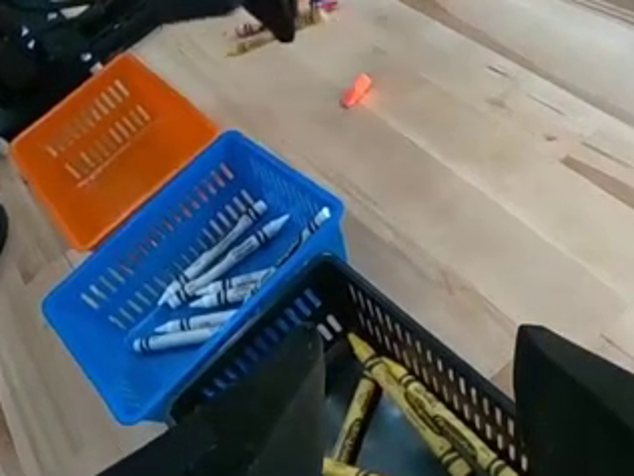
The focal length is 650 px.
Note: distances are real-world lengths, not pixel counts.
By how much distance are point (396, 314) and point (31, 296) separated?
0.991 ft

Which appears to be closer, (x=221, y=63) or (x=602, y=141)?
(x=602, y=141)

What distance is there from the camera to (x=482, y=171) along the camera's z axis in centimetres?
38.9

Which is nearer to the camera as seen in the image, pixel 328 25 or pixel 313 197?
pixel 313 197

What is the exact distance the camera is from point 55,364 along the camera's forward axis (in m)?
0.434

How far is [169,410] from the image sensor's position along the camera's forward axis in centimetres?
31.7

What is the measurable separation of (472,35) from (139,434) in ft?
1.123

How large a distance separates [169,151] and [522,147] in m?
0.263

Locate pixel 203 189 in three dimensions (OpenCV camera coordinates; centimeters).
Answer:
(-6.9, -3.0, 41.1)

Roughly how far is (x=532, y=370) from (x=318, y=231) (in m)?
0.245

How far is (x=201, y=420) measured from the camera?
0.233 ft

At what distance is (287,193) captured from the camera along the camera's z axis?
0.385 m

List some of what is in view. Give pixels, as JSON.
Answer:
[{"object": "orange mesh basket", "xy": [105, 133]}]

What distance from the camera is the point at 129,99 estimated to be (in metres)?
0.518

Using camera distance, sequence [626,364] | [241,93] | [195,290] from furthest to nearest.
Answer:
[241,93] → [195,290] → [626,364]

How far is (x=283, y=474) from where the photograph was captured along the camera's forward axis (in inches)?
2.86

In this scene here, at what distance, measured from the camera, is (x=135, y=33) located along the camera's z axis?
2.031 ft

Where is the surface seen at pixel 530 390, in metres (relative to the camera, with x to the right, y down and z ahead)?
(0.032, 0.023, 0.094)
